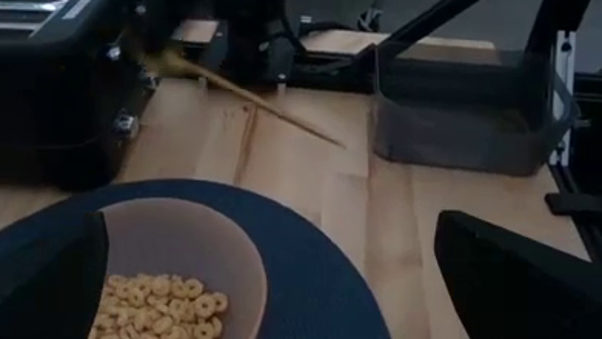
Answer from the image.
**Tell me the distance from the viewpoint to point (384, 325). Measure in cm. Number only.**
40.7

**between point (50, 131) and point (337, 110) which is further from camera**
point (337, 110)

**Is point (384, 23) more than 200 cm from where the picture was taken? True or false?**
true

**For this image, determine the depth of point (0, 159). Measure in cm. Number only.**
46.6

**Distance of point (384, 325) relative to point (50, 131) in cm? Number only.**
34.3

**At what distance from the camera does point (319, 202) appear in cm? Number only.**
51.2

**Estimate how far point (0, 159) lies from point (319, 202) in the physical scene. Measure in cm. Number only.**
32.5

